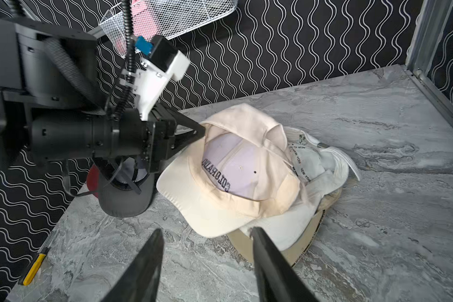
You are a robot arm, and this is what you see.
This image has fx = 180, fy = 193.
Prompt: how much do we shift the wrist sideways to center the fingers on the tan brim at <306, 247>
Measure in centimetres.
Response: 17.4 centimeters to the right.

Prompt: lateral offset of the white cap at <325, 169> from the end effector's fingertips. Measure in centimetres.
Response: 23.6 centimeters to the right.

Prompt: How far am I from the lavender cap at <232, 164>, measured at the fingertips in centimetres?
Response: 26.0 centimeters.

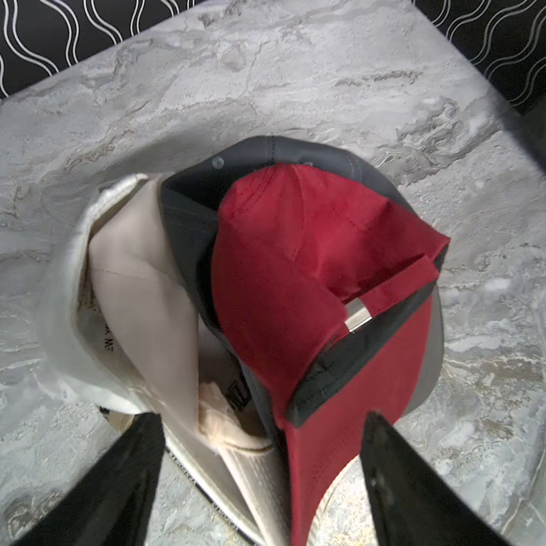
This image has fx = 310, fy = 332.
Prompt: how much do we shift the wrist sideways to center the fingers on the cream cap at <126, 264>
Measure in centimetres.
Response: 7.2 centimeters to the left.

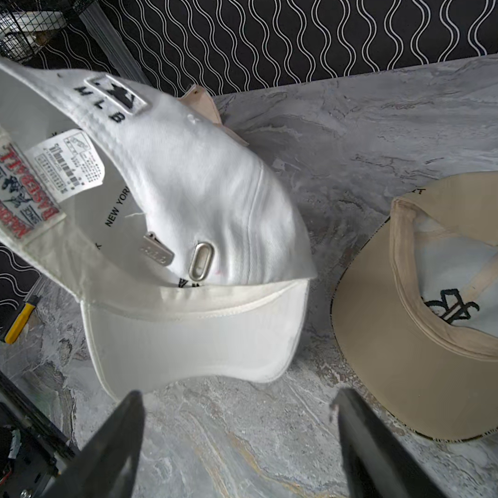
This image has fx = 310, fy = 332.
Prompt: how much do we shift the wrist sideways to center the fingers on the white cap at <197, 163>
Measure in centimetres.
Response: 2.9 centimeters to the left.

